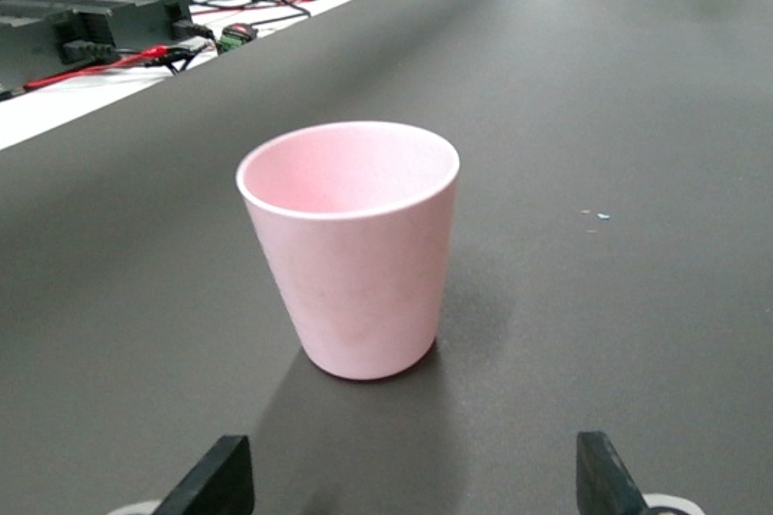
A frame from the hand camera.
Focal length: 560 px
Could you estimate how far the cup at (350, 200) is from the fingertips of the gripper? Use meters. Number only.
0.115
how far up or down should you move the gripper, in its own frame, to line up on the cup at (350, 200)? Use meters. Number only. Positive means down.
-0.081
